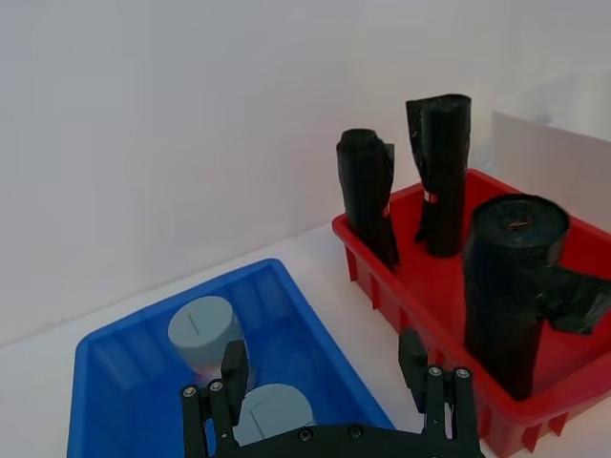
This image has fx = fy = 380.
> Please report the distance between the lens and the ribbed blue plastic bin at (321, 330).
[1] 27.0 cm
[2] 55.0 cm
1
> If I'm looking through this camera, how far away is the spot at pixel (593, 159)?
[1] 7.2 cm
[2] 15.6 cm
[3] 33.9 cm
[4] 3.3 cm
3
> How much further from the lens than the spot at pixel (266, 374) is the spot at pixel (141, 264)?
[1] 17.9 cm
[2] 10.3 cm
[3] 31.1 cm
2
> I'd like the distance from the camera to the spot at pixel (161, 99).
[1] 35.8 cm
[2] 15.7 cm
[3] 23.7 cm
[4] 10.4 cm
1
